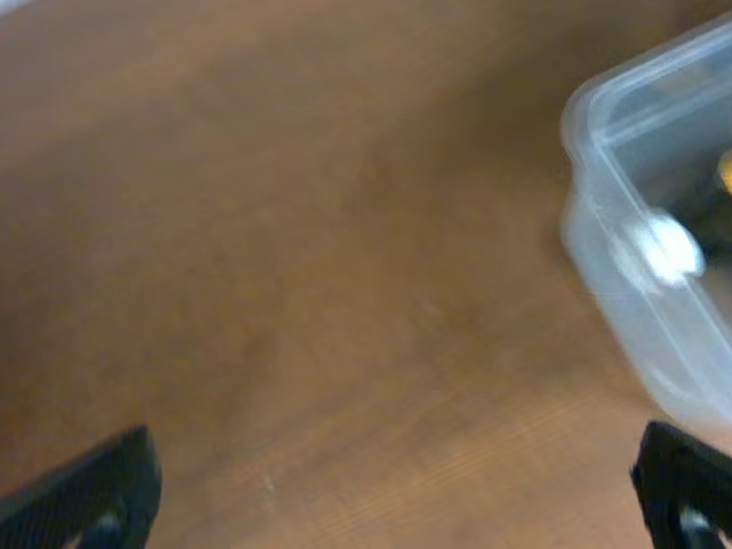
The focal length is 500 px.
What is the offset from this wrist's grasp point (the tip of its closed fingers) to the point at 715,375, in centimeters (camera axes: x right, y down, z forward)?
(9.7, -0.4, 4.3)

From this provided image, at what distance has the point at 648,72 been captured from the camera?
0.543 feet

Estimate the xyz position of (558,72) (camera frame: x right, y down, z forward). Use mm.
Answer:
(112, -117, 278)

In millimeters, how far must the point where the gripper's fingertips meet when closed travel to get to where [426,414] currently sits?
155

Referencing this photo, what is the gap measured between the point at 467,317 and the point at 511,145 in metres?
0.102

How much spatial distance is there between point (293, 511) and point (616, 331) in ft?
0.594

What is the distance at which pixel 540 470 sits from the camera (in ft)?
0.733

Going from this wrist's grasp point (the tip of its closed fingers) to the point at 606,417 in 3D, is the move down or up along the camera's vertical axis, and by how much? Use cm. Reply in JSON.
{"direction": "down", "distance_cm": 3.3}

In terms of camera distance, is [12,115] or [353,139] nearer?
[353,139]

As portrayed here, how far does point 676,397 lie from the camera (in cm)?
21.6

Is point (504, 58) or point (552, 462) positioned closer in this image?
point (552, 462)

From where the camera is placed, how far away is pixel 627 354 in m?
0.229

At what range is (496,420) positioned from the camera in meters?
0.235

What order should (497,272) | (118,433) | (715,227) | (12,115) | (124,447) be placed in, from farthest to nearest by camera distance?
(12,115), (118,433), (497,272), (715,227), (124,447)

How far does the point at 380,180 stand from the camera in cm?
28.7

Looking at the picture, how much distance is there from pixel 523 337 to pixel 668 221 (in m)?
0.085

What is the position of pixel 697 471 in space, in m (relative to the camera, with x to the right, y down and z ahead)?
(0.052, 0.031, 0.073)

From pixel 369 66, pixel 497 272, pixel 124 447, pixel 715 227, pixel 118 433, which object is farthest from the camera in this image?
pixel 369 66

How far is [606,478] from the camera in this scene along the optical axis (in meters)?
0.216

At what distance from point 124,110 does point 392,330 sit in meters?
0.243

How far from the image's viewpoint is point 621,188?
161mm

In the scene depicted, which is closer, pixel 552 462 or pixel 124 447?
pixel 124 447

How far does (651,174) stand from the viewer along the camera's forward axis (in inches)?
9.48

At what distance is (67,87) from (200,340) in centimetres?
22.2

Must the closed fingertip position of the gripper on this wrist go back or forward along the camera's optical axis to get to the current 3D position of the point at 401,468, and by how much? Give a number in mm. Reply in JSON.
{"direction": "forward", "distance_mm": 144}

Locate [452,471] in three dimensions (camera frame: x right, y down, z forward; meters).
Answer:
(0.041, 0.094, 0.233)

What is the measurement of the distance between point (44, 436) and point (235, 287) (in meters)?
0.135
